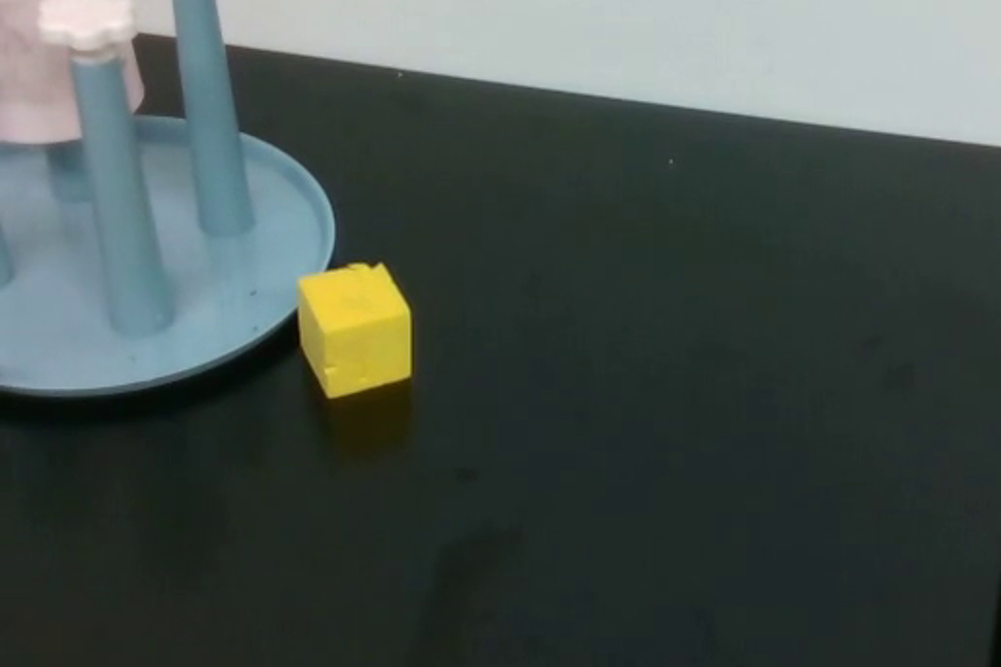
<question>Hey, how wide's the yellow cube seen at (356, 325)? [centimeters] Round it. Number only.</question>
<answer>3</answer>
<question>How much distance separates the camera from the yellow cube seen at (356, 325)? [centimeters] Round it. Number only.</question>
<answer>33</answer>
